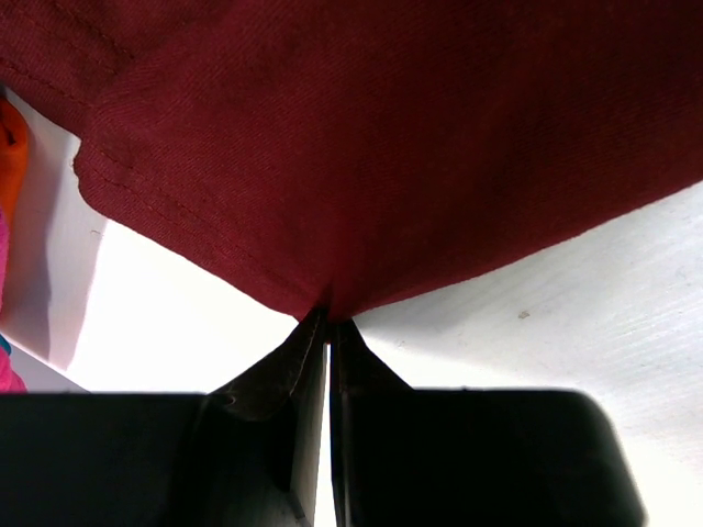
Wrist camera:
Please estimate how far point (x=642, y=280) lies from point (x=191, y=276). Report lengths in mm. A rough figure will do.
Answer:
It comes to 145mm.
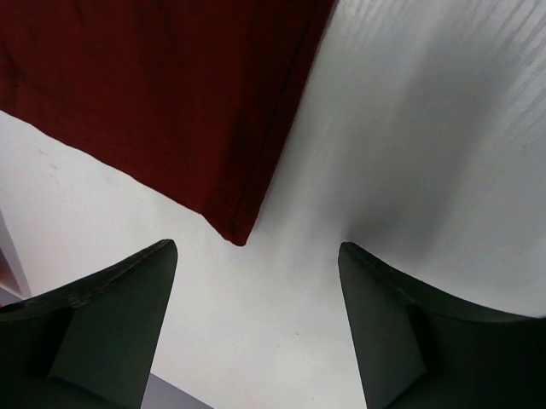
Please estimate how far point (x=323, y=28) lies from point (x=212, y=37). Report lengths in mm. A rough figure will do.
Answer:
It comes to 39mm.
